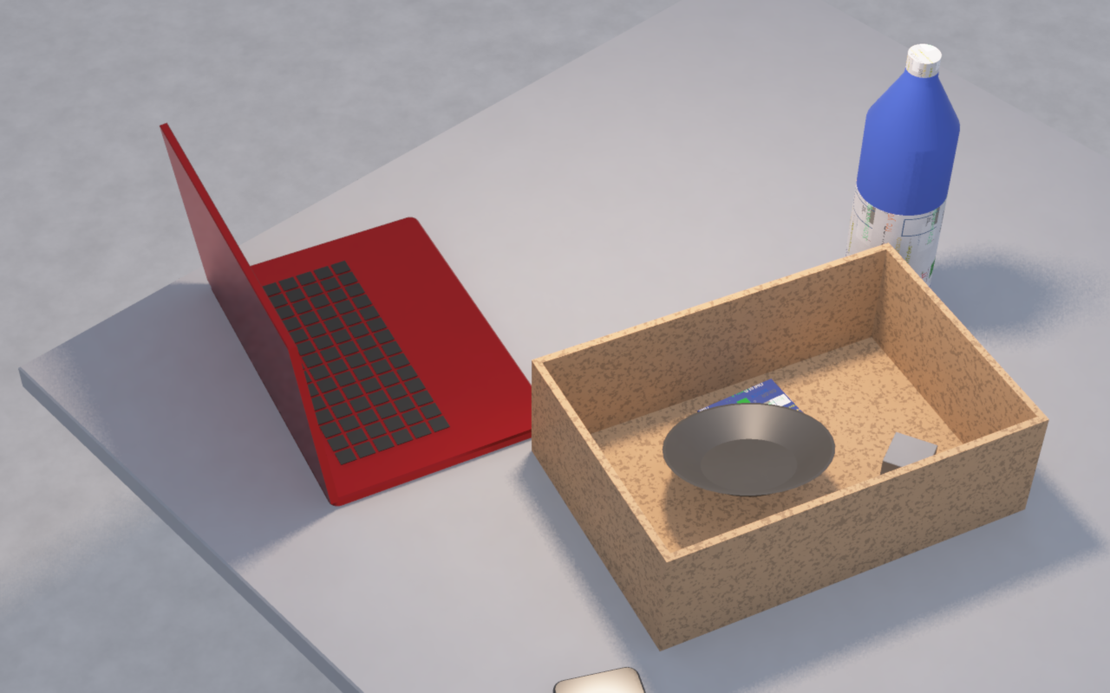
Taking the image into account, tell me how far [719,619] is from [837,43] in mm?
892

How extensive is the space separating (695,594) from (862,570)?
18.2cm

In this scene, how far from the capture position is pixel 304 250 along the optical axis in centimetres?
202.8

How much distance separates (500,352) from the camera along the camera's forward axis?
192.1 centimetres

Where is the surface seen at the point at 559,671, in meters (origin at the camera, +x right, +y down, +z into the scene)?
(0.004, 0.277, 1.661)

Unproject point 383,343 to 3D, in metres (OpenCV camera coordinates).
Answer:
(-0.169, -0.003, 1.930)

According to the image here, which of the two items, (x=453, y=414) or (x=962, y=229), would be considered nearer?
(x=453, y=414)

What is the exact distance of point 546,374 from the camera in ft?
5.734

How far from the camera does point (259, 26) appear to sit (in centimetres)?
349.5

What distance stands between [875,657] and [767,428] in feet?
0.810

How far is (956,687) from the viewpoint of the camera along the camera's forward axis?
5.424 feet

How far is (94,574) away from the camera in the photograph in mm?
2592

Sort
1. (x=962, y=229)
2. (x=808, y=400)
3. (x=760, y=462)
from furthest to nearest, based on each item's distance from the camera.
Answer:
1. (x=962, y=229)
2. (x=808, y=400)
3. (x=760, y=462)

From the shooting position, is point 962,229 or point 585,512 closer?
point 585,512

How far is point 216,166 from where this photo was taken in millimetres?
3209

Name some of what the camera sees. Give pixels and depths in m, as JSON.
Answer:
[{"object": "plate", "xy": [748, 449], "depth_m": 1.793}, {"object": "bottle", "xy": [906, 165], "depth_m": 1.815}]

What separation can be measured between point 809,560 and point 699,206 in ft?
1.762

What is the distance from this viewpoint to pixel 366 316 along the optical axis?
1.956 meters
